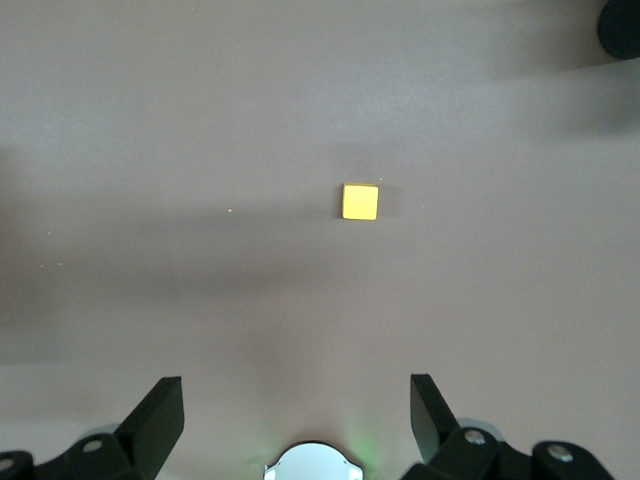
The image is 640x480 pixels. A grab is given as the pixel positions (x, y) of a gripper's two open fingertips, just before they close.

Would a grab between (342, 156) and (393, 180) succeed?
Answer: No

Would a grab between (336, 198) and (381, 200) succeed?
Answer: Yes

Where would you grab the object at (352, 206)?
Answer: [[337, 199], [381, 200]]

